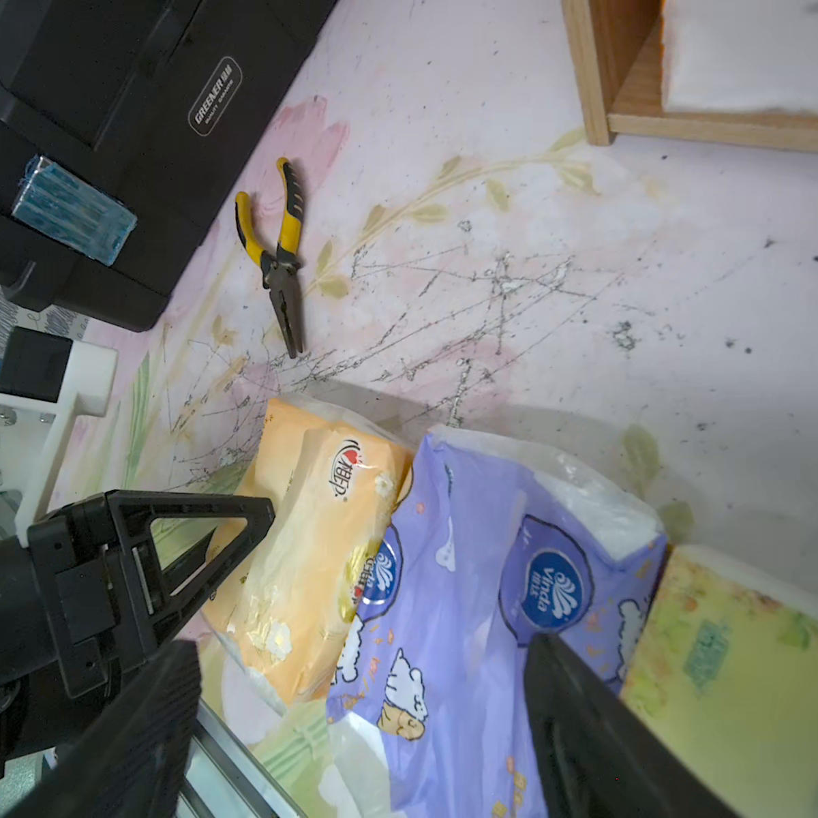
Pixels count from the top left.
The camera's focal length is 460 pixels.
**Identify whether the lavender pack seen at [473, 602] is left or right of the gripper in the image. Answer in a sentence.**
To reach the lavender pack seen at [473, 602], the hand has to go right.

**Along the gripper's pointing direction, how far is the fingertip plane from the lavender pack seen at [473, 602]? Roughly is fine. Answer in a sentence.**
The axial distance from the jaws to the lavender pack seen at [473, 602] is 6 cm.

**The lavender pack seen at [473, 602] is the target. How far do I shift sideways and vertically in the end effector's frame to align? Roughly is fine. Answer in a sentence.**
In the tool frame, pointing the fingers straight at the lavender pack seen at [473, 602] calls for a shift of 4 cm to the right and 6 cm down.

